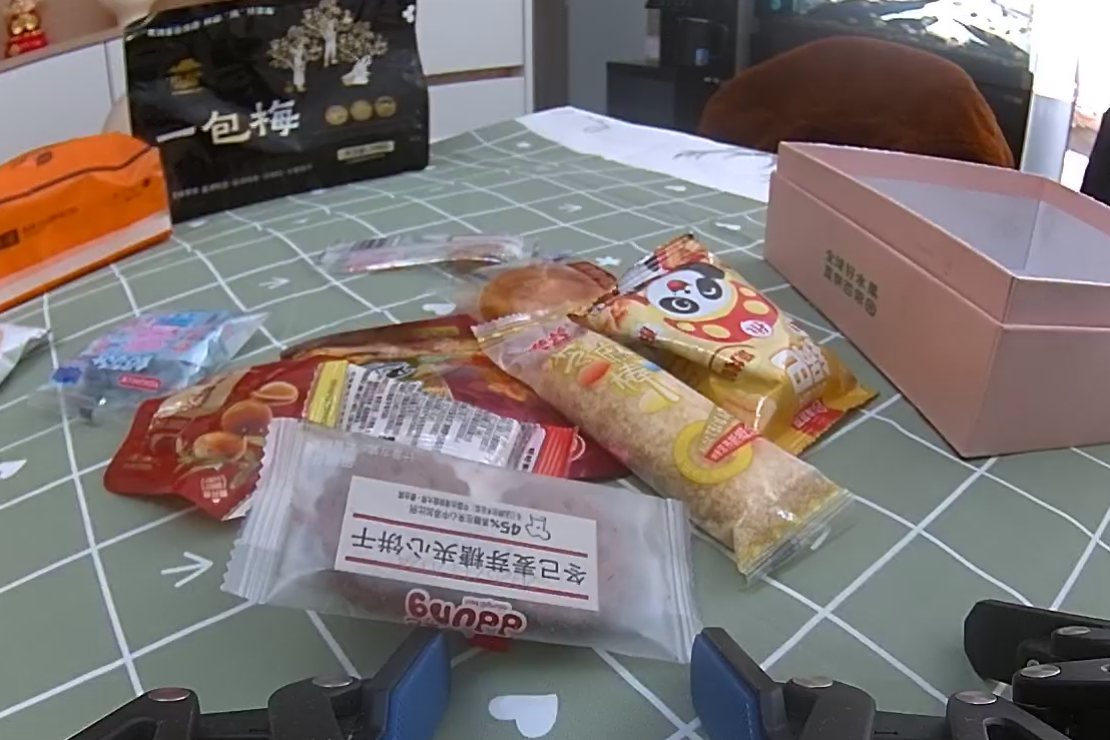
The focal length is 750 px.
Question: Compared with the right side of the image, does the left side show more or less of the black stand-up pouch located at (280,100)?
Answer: more

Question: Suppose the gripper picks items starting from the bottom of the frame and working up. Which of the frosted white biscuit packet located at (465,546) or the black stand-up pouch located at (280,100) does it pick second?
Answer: the black stand-up pouch

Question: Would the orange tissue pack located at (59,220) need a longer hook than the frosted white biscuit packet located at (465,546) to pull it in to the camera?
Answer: yes

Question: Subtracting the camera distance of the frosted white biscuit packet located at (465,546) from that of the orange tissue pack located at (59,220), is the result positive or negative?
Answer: positive

